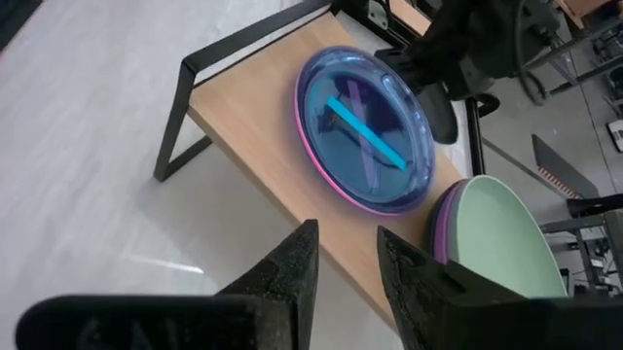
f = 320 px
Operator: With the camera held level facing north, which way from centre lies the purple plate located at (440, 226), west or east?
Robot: east
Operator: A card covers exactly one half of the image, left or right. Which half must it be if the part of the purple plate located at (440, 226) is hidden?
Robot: right
